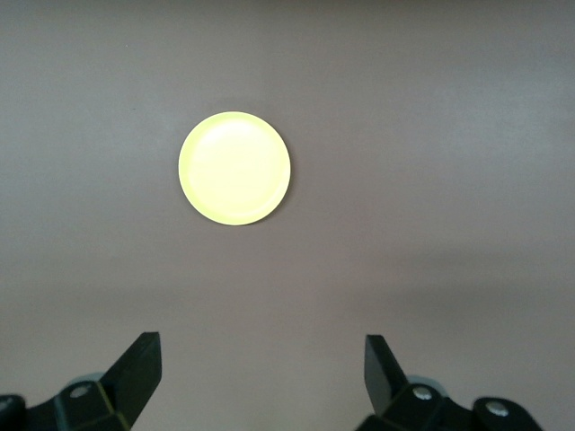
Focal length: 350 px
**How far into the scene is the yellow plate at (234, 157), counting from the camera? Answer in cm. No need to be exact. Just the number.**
58

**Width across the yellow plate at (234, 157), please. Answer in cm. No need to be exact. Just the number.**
19

